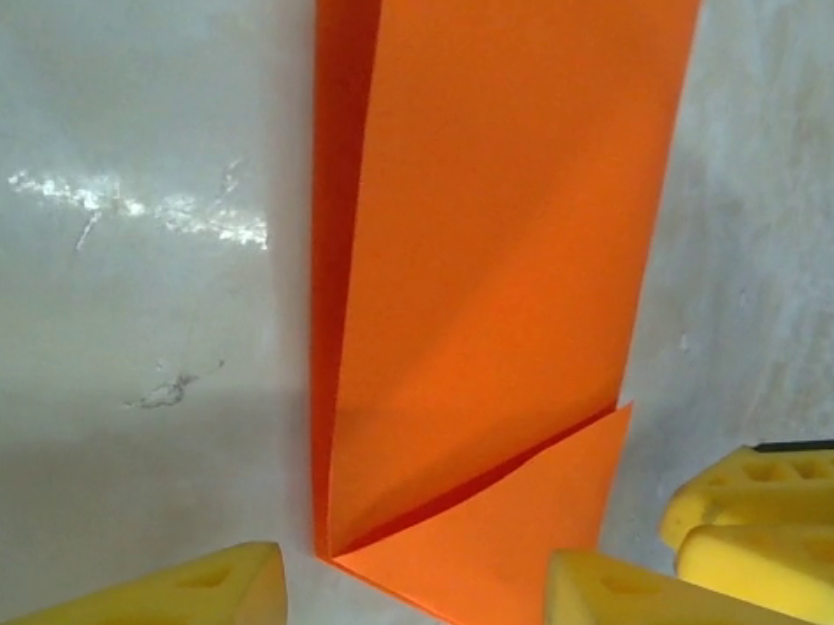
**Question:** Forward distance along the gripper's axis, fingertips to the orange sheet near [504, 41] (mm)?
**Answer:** 50 mm

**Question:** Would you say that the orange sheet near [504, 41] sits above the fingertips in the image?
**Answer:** yes

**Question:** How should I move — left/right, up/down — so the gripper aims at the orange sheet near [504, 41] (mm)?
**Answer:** right: 14 mm, up: 65 mm

